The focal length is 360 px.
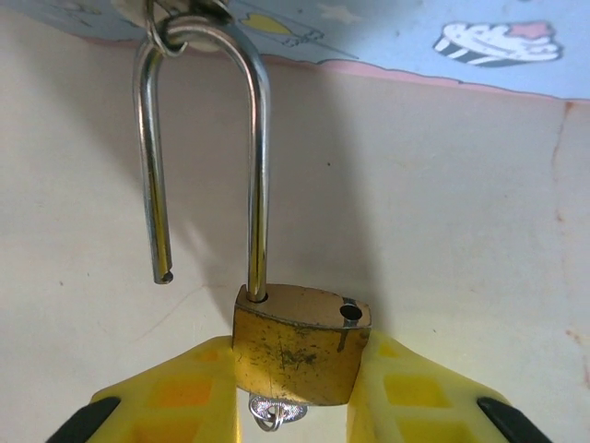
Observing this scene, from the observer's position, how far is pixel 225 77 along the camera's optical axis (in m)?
0.101

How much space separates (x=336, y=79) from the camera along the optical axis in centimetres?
8.9

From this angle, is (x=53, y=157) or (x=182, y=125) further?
(x=53, y=157)

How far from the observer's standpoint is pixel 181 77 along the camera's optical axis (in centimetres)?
10.8

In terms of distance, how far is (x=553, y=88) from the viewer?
2.72 inches

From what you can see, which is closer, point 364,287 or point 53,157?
point 364,287

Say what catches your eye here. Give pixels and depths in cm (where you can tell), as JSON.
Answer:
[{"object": "brass padlock", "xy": [297, 343], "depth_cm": 7.6}, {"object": "lavender cartoon tin", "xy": [416, 37]}, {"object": "silvery shackle", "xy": [259, 166], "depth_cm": 7.3}, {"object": "small silvery key", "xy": [277, 412], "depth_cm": 8.8}]

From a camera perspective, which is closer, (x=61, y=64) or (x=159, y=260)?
(x=159, y=260)

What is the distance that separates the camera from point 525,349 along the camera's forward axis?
0.079 meters

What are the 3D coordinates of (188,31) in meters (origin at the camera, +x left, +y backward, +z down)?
(0.019, -0.065, -0.034)

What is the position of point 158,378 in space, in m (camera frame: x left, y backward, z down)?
(0.025, -0.067, 0.029)

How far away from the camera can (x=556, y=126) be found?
0.072m

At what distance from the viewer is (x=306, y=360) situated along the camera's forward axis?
0.077m

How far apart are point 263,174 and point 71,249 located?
103 mm

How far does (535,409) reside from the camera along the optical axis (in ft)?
0.260

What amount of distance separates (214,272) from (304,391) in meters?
0.047

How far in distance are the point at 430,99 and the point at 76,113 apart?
11.8 cm

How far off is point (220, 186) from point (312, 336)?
5.2 centimetres
